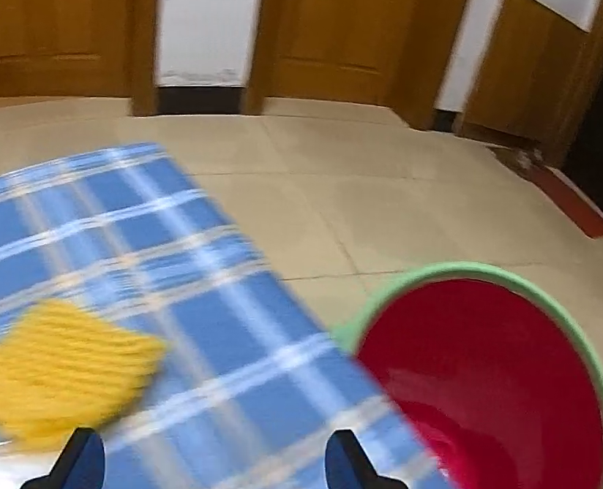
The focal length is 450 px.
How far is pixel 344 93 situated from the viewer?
2.216 meters

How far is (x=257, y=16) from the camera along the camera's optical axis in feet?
5.252

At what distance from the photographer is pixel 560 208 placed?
6.635 feet

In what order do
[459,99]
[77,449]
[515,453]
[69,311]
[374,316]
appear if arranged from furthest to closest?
[459,99] > [515,453] > [374,316] > [69,311] > [77,449]

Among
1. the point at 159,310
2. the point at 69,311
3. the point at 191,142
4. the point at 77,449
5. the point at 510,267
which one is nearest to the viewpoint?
the point at 77,449

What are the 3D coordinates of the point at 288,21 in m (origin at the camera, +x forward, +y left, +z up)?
(1.855, 0.017, 1.007)

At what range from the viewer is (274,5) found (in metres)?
1.596

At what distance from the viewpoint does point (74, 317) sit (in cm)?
19.7

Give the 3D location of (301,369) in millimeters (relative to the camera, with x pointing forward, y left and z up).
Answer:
(227, -1, -64)

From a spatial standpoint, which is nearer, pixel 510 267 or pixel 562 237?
pixel 510 267

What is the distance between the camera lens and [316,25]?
1917mm

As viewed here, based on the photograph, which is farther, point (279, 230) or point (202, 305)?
point (279, 230)

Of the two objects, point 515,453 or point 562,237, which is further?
point 562,237

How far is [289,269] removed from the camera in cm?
115.2

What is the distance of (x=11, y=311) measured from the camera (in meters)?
0.210

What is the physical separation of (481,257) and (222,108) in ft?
3.776

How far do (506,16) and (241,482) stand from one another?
2.398 meters

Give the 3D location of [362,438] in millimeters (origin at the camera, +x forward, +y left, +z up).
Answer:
(203, -32, -92)

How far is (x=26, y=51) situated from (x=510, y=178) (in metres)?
2.313

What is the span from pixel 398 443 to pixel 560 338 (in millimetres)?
228

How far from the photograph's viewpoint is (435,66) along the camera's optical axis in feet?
6.681

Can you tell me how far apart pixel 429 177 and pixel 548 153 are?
1.251 m

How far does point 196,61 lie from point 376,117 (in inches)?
37.61
